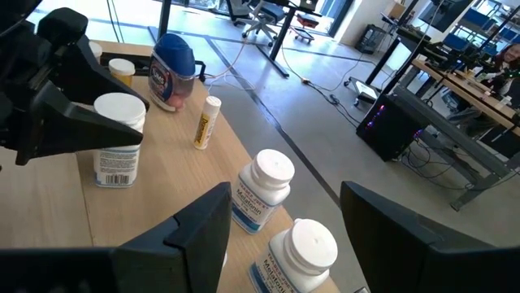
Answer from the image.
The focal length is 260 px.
Would a person facing the camera see the cap seen at 122,67 to the left of the white bottle seen at 261,188?

no

Which side should I shove the blue-lidded jar from, left or right, so it slides out of the frame across the closer side edge?

right

Suppose the cap seen at 122,67 and the white bottle seen at 261,188 switched positions. On which side of the white bottle seen at 261,188 would the cap seen at 122,67 then be, left or right?

right

To centre the blue-lidded jar, which direction would be productive to pan, right or left?

left

